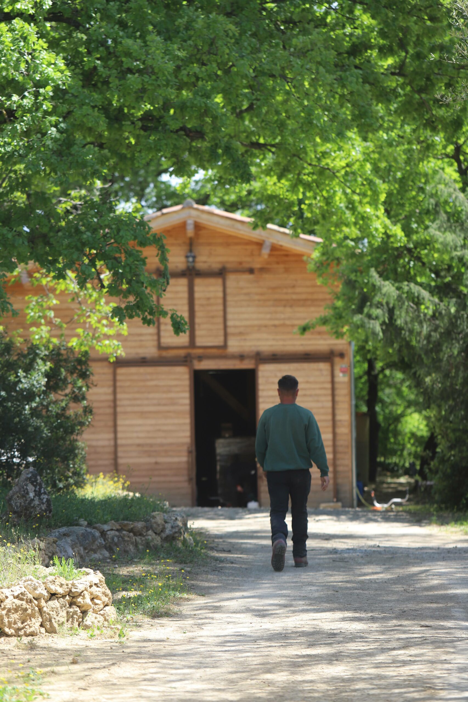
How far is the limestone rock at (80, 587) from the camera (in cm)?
1146.1
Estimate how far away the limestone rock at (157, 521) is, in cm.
1831.2
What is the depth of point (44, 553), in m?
14.180
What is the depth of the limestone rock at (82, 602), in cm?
1148.4
